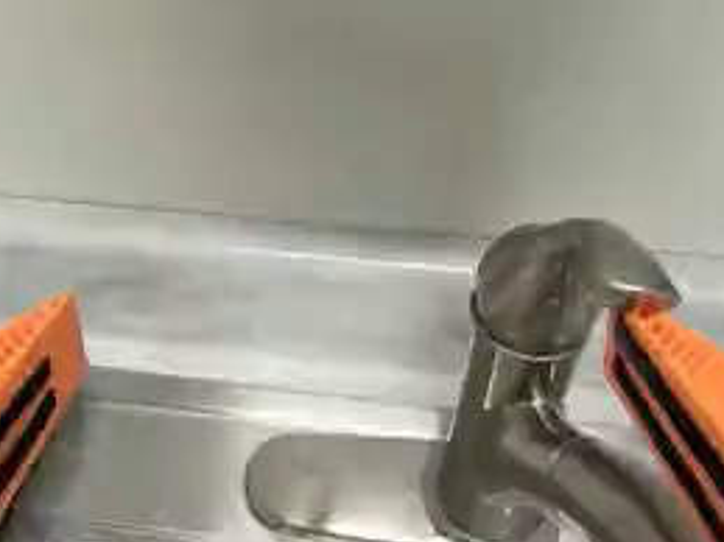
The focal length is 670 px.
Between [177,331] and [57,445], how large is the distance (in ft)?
0.30

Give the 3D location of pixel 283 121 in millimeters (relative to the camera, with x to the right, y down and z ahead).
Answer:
(-42, -80, 349)

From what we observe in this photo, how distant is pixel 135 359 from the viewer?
1.474 ft

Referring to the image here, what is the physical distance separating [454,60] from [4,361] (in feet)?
0.78

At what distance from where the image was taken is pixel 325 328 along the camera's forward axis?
42.7 centimetres

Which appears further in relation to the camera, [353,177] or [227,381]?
[227,381]

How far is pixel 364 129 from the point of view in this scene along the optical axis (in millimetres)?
348

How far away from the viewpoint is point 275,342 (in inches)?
17.28

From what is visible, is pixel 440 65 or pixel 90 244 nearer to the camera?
pixel 440 65

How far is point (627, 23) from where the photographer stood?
28.9cm

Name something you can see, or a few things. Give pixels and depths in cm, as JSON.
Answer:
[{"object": "faucet", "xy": [518, 395], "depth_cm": 28.3}]

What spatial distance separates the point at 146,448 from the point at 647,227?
31.6 centimetres

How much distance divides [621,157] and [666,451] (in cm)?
22.1

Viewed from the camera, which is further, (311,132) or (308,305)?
(308,305)

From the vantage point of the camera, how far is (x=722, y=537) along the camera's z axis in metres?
0.14

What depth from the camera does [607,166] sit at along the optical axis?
13.82 inches

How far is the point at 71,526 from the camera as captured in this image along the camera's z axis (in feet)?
1.25

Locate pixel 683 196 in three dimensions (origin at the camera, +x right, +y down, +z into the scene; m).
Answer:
(0.172, -0.041, 0.360)
